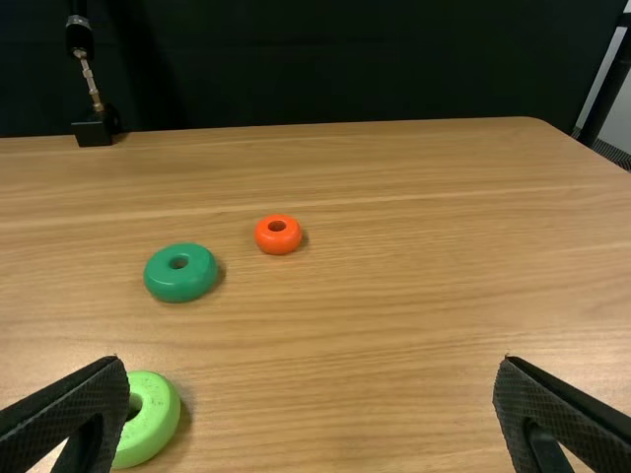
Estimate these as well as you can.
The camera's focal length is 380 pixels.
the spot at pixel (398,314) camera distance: 29.5 centimetres.
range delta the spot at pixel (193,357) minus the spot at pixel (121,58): -37.4 centimetres.
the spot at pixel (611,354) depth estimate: 26.7 centimetres.
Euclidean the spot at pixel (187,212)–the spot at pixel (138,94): 39.0 centimetres.
